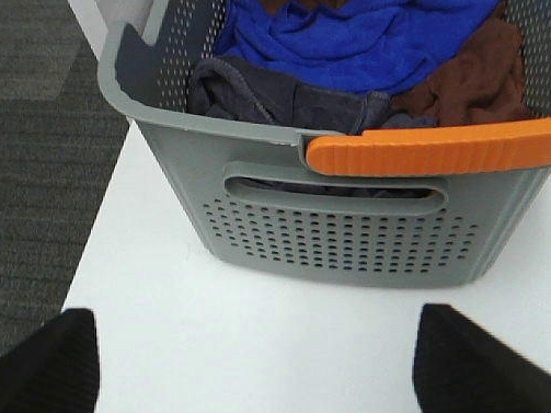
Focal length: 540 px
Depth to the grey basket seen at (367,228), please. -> About 13.0 inches.
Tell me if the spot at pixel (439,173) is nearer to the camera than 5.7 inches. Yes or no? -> No.
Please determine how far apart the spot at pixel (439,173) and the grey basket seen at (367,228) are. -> About 3.1 inches.
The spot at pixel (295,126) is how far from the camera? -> About 17.0 inches.
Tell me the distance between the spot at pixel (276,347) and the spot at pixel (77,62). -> About 57.7 inches.
